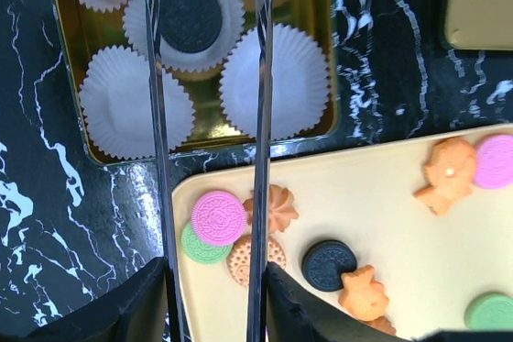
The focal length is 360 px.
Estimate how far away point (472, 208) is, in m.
0.302
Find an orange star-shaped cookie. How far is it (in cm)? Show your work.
Position in the image: (363, 296)
Edge pixels: (340, 303), (384, 288)
Span in the image = sqrt((384 - 340)**2 + (303 - 288)**2) = 46 px
True span ~ 4.1 cm
Distance from the camera = focal length * true span / span in the image = 360 * 4.1 / 46 = 32.1 cm
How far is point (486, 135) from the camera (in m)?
0.284
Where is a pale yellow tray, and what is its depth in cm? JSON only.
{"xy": [434, 263], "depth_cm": 31.5}
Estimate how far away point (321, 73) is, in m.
0.245
